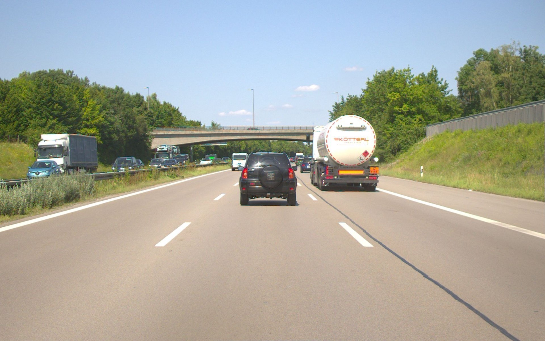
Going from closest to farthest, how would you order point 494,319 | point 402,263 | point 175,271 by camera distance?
point 494,319
point 175,271
point 402,263

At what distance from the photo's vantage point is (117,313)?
946cm

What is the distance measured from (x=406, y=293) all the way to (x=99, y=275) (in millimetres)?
3985

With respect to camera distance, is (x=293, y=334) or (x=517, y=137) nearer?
(x=293, y=334)

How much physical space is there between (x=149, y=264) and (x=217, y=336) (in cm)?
564

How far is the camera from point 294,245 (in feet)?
55.1

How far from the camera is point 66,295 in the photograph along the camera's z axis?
34.8 feet

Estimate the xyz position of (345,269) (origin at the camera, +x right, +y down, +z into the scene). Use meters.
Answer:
(1.02, 1.39, 13.27)

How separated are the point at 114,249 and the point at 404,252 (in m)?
4.69

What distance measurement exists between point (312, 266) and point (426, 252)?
2.86 metres

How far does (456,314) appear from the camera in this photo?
9449 millimetres

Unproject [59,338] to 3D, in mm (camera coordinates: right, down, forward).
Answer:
(-1771, 1431, 8162)

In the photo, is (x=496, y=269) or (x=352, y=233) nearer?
(x=496, y=269)

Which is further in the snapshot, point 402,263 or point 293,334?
point 402,263

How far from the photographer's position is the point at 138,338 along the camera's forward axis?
8.22m

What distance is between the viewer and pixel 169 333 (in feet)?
27.2

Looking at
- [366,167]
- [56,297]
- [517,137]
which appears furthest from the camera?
[517,137]

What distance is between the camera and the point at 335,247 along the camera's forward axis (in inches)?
647

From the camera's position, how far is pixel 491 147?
236ft

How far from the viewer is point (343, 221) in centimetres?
2299

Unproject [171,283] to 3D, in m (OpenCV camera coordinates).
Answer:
(-1.19, 1.38, 11.62)

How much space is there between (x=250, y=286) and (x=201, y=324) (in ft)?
8.48

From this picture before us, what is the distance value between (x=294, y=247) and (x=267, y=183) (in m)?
12.4
